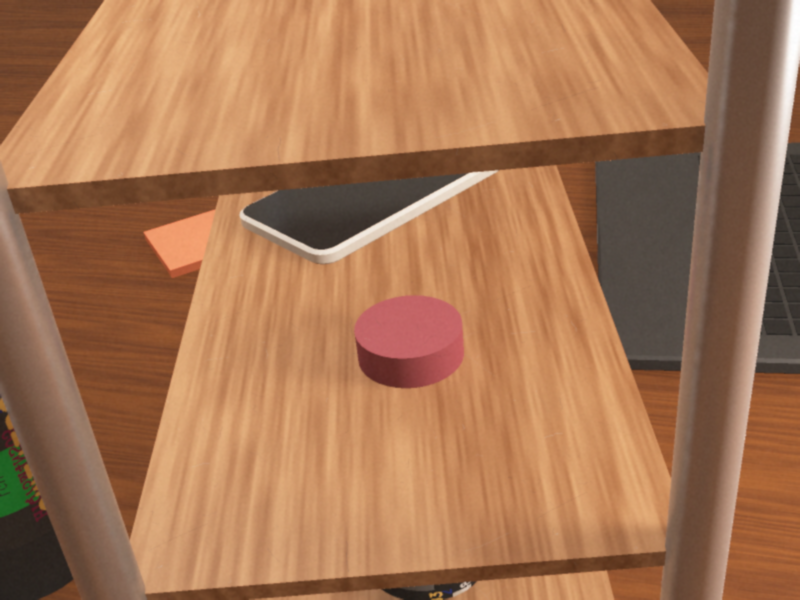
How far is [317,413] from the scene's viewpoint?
39.5 centimetres

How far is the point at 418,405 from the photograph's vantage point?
1.291ft

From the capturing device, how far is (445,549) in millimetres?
331

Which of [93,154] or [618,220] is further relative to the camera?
[618,220]

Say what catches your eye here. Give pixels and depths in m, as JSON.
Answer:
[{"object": "cap", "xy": [409, 341], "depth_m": 0.403}]

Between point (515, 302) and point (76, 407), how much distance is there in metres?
0.22

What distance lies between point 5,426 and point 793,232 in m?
0.57

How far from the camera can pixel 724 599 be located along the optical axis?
0.49 m

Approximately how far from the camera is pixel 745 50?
221 millimetres

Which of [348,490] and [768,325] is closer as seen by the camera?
[348,490]

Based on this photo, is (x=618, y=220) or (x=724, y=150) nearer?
(x=724, y=150)

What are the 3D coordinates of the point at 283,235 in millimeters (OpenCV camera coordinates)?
(-59, -32, 500)

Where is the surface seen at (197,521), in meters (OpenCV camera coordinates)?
(-0.072, 0.078, 0.351)

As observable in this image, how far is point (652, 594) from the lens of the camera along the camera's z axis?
49.9 centimetres

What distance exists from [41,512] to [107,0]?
270 mm

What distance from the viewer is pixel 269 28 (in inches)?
12.94

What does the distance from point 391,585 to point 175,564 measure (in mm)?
74

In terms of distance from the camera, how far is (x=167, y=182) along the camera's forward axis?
0.799 feet
